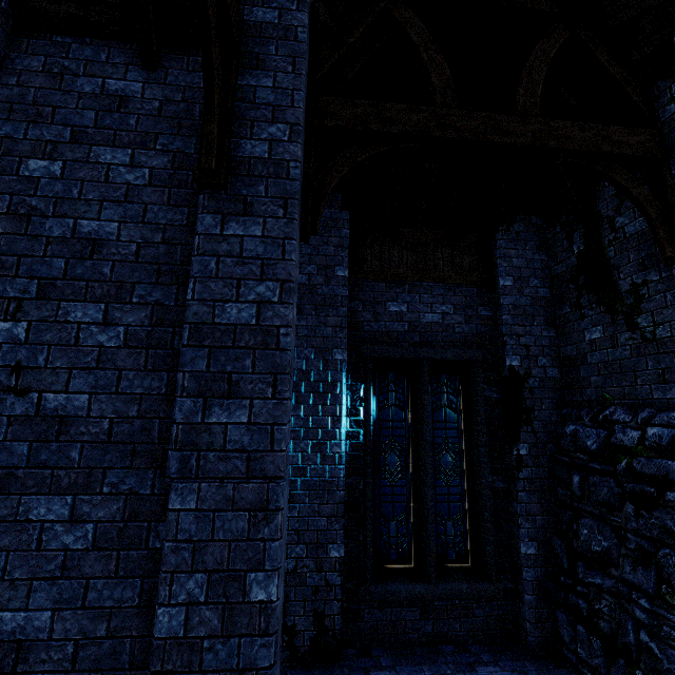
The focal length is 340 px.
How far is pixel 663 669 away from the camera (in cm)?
358

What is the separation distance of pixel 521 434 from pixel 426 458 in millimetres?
1658

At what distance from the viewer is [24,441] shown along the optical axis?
2568 millimetres

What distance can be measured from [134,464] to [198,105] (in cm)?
333

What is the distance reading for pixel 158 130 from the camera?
126 inches

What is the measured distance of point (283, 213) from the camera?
284 centimetres

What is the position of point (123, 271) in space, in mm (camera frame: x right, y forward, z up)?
(-1838, 2904, 567)

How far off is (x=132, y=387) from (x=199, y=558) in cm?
138

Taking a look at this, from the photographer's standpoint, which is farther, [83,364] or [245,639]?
[83,364]

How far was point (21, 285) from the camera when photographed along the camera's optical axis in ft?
9.20

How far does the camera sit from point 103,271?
2.89 m

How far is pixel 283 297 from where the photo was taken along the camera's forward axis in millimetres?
2688

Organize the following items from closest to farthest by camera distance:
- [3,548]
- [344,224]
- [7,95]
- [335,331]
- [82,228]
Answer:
[3,548], [82,228], [7,95], [335,331], [344,224]

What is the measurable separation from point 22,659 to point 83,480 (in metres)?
1.16

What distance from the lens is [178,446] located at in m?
2.39

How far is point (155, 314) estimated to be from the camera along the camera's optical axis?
2.85 meters

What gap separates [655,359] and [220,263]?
5.50 metres

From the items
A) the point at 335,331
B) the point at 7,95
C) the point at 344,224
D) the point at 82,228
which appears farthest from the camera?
the point at 344,224

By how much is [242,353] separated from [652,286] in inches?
213

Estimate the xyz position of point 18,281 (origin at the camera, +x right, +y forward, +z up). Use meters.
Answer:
(-2.65, 2.81, 0.47)

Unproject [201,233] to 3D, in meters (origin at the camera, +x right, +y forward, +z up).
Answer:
(-1.10, 2.73, 0.84)

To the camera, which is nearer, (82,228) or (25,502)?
(25,502)

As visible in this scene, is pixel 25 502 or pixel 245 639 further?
pixel 25 502
